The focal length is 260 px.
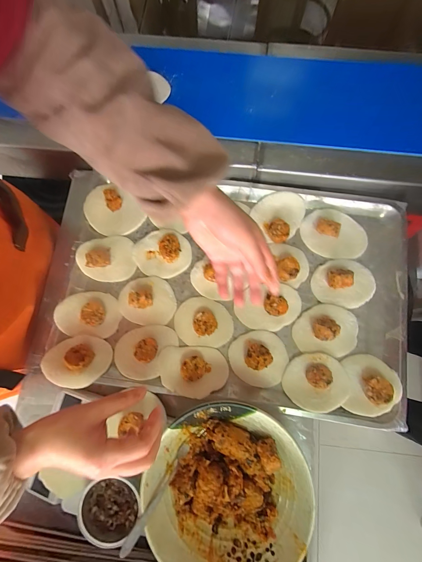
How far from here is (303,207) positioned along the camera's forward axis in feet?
1.583

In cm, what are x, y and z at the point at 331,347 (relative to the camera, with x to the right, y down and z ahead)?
(20.2, 11.2, 43.5)

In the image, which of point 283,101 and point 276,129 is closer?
point 283,101

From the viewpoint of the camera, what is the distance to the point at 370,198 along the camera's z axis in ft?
1.570

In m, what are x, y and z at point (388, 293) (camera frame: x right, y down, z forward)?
(0.303, 0.021, 0.447)

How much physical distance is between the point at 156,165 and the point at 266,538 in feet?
1.564

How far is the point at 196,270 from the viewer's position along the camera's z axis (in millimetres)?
473

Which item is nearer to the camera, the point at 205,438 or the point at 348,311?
the point at 205,438

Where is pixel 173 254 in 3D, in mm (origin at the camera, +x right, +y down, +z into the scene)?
(-66, -47, 464)

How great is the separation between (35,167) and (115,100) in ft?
1.392

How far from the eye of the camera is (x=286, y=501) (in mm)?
353

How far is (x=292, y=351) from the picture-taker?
1.454 feet

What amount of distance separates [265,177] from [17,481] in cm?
53.4

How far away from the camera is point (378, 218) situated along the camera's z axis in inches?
18.49

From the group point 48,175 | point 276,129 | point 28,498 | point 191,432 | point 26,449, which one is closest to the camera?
point 26,449

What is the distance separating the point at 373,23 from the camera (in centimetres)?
117.2

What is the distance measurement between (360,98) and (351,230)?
0.314 metres

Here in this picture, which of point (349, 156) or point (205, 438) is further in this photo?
point (349, 156)

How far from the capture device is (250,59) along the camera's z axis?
0.510m

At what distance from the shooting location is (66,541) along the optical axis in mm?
393

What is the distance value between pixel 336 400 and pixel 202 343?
22.9cm

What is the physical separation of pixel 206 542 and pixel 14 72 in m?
0.567

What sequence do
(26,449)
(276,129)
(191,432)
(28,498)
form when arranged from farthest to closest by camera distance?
(276,129), (28,498), (191,432), (26,449)
